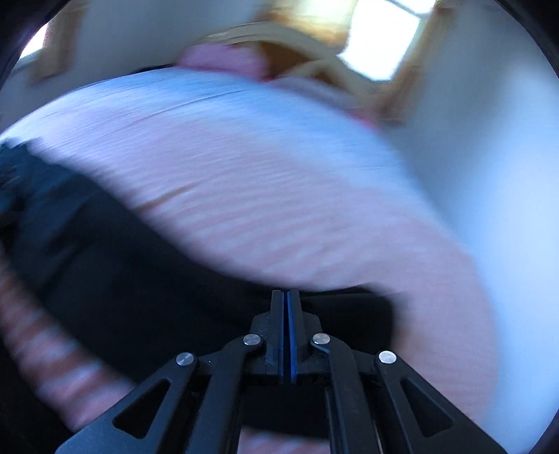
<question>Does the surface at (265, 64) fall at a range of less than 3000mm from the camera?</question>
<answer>Yes</answer>
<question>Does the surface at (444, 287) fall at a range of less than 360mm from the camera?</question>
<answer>Yes</answer>
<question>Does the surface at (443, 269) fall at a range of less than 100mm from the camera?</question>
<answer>No</answer>
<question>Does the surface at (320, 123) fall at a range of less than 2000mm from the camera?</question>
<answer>Yes</answer>
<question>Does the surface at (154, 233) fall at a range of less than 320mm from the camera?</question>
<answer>Yes</answer>
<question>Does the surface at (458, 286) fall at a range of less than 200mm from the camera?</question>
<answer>No</answer>
